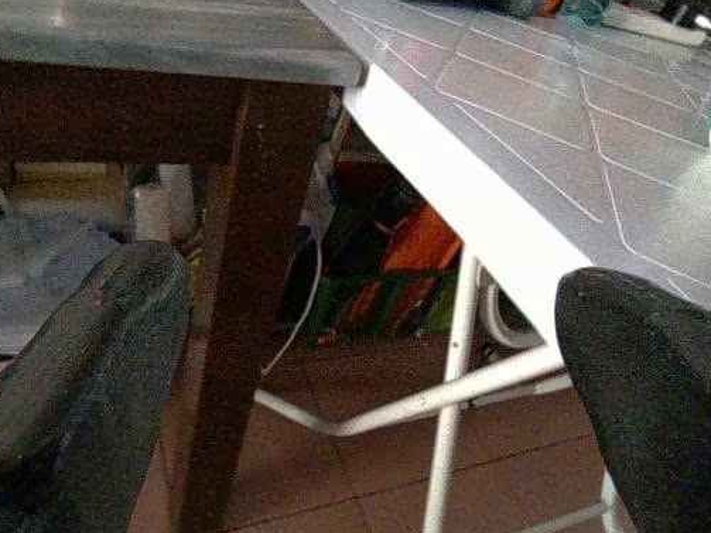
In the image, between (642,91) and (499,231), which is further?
(642,91)

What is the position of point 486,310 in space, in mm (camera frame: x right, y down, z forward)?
(146, 49, 648)

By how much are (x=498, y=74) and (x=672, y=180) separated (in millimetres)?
150

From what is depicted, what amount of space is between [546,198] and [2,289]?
70.1cm

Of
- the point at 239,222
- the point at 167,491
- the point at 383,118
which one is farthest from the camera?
the point at 167,491

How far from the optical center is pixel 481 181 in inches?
11.73

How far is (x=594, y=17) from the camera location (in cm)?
72.0

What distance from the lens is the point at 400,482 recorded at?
0.964m

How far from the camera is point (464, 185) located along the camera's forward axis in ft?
1.011

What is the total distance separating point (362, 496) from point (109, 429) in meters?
0.926

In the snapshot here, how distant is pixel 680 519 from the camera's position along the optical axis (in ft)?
0.238

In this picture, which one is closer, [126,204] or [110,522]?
[110,522]

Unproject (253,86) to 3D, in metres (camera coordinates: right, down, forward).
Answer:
(-0.065, -0.114, 0.359)

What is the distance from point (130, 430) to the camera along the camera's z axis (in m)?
0.076

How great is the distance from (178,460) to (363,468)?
1.193ft

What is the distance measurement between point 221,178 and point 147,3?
0.131m

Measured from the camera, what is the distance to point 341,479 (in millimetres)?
939

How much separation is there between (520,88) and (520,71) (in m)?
0.045

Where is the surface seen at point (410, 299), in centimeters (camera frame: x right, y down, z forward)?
(10.3, 6.1, 109.5)

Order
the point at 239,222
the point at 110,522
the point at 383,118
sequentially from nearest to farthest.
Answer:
the point at 110,522, the point at 383,118, the point at 239,222

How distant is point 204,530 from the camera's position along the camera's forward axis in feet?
2.556

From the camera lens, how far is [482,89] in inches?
15.43

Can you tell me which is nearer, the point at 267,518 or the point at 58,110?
the point at 58,110
